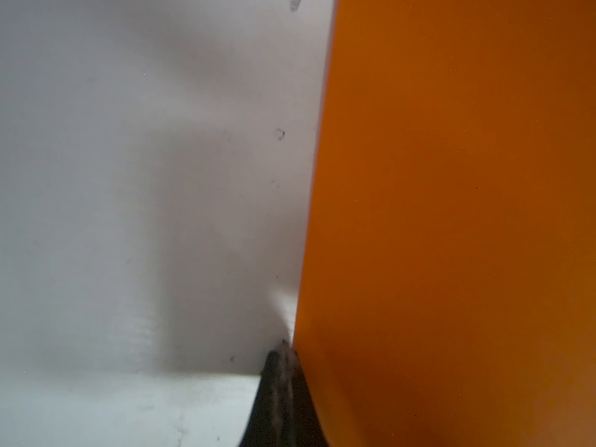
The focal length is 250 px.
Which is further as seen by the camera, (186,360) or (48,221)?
(186,360)

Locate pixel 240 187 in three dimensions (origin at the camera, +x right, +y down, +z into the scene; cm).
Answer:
(-1.9, -1.1, 7.9)

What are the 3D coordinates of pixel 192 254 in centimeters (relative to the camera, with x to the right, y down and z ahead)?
(-3.5, 0.9, 8.0)

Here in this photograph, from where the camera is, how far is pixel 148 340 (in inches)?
3.25

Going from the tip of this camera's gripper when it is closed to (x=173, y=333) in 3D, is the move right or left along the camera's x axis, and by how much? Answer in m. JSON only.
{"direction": "left", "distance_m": 0.036}

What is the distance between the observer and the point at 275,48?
0.07m

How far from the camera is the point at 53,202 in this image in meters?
0.07

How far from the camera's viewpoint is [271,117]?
7.7cm

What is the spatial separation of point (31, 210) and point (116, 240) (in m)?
0.02

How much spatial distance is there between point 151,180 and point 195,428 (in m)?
0.09

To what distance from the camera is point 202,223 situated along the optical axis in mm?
79

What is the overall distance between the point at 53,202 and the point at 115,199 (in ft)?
0.05

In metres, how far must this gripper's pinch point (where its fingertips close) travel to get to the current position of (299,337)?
0.01

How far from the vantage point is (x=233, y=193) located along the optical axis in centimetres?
7.9

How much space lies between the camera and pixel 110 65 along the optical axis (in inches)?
2.44

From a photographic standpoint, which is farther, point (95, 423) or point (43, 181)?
point (95, 423)

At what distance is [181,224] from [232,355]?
0.163 feet

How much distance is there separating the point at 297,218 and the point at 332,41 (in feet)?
0.17

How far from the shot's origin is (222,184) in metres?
0.08

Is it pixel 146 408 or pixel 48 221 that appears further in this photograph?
pixel 146 408

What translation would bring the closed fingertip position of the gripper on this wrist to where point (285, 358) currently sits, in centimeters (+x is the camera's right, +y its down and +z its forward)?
(0.2, -0.5, -0.9)

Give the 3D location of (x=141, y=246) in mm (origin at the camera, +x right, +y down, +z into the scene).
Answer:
(-49, 7, 75)

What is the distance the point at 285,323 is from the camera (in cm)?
9.5

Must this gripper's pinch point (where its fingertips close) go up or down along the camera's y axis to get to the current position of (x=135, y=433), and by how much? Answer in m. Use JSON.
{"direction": "down", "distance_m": 0.023}
